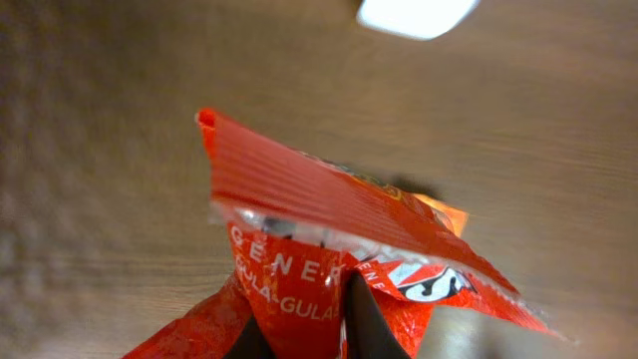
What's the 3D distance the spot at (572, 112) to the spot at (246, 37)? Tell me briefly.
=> 0.382 m
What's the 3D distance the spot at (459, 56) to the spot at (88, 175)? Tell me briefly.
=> 0.388 m
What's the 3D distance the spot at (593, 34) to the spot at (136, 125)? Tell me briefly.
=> 0.518 m
